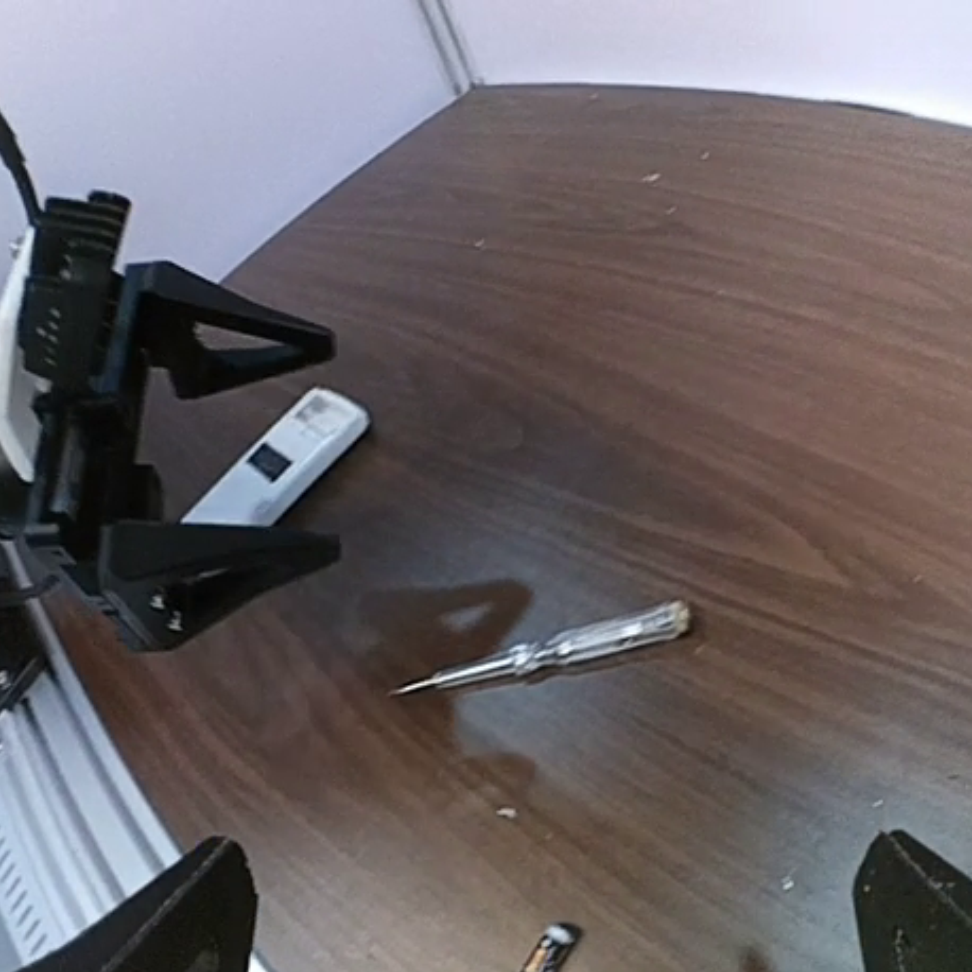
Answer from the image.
sideways move needed to align with the smooth white rectangular remote control at (268, 478)? Use centimetres.

16 centimetres left

What is the current distance between the fingertips and the screwdriver at (658, 625)? Use centimetres.

20 centimetres

distance camera the smooth white rectangular remote control at (268, 478)
Use centimetres.

39 centimetres

